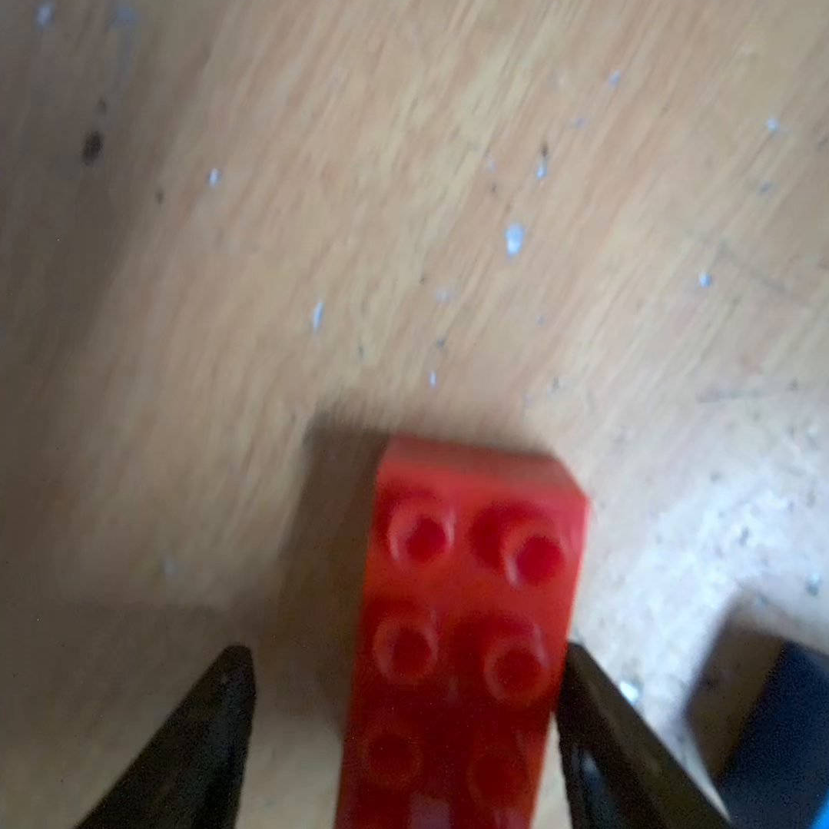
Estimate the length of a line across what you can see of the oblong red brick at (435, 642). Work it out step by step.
Actual size ≈ 3.1 cm
Edge pixels: (357, 632), (564, 659)
Apparent size = √((564 - 357)² + (659 - 632)²) = 209 px
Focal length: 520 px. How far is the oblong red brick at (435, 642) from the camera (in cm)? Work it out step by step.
Distance = focal length × actual size / apparent size = 520 × 3.1 / 209 = 7.7 cm
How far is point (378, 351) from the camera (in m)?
0.09
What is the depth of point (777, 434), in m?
0.09
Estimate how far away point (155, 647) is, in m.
0.10
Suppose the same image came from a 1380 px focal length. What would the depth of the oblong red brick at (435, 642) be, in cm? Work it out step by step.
Distance = focal length × actual size / apparent size = 1380 × 3.1 / 209 = 20.5 cm
